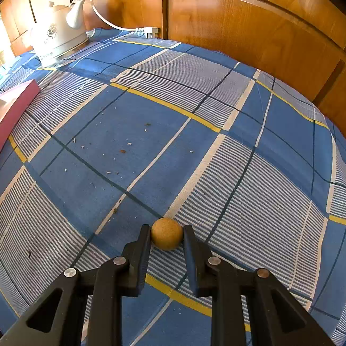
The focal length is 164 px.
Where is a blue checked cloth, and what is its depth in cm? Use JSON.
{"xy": [116, 128], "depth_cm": 16.1}
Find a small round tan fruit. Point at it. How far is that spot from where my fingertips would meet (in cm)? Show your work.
Where the fingertips would meet: pixel (167, 231), depth ~ 12.9 cm
Small round tan fruit: pixel (166, 233), depth ~ 10.9 cm
Forward = object depth - fingertip depth = 10.9 - 12.9 = -2.0 cm
Right of the fingertips ~ -0.1 cm
Down from the fingertips ~ -0.4 cm
Straight-line distance = sqrt(forward**2 + right**2 + down**2) = sqrt((-2.0)**2 + (-0.1)**2 + (-0.4)**2) = 2.0 cm
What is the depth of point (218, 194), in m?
0.136
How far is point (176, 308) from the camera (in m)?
0.100
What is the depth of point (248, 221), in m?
0.127
